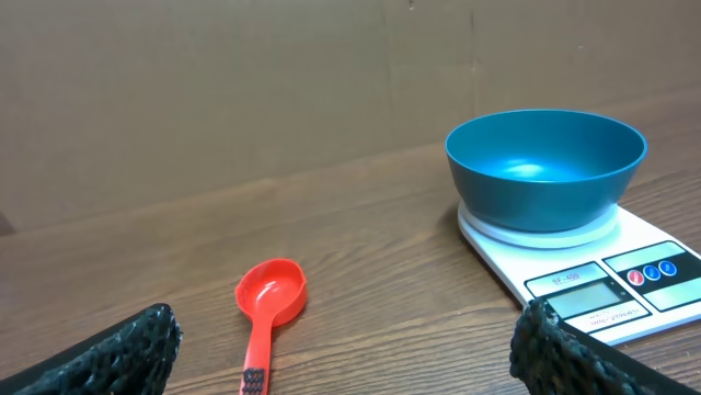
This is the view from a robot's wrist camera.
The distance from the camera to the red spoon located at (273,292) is 33.9 centimeters.
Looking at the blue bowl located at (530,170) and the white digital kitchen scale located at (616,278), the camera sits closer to the white digital kitchen scale.
